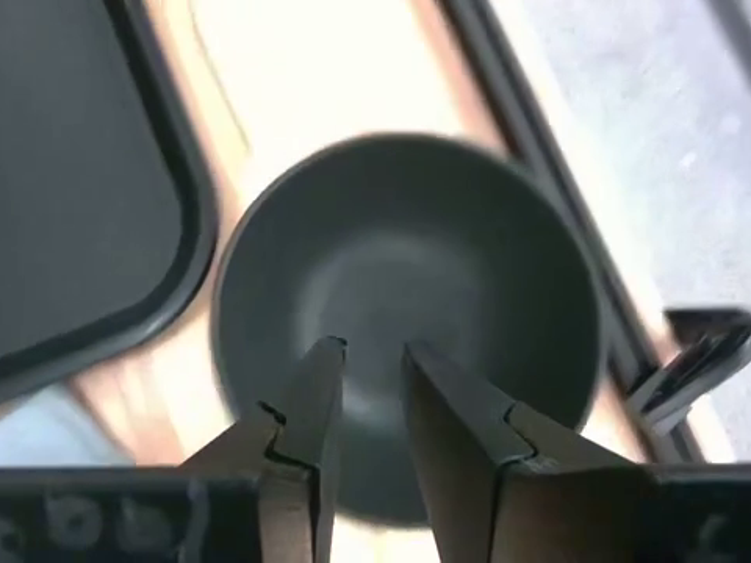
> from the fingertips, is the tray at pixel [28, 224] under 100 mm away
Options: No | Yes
No
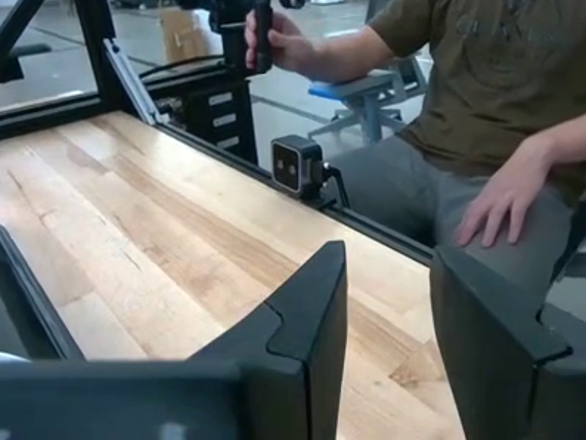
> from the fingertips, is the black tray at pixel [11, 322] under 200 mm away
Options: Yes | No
No
